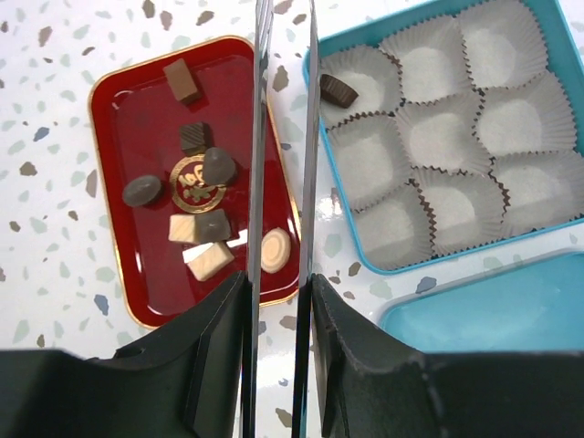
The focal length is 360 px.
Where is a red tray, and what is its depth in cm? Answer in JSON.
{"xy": [134, 109], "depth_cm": 34.3}
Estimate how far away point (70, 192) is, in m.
0.35
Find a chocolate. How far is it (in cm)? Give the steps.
Position in the image: (338, 93)
Endpoints: (330, 102), (342, 81)
Apparent size = √((342 - 330)² + (102 - 81)²) = 24 px
True size ≈ 2.0 cm
Depth = focal length · true size / apparent size = 360 · 2.0 / 24 = 30.0 cm
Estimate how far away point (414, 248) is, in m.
0.30
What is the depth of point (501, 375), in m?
0.03
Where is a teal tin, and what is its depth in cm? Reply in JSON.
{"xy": [564, 64], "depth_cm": 25.7}
